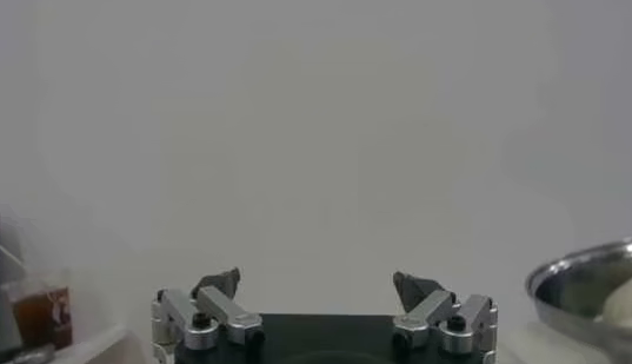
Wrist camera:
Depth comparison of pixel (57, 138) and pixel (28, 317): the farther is pixel (57, 138).
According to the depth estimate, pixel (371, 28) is 27 inches from the camera.
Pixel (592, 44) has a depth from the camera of 26 inches.
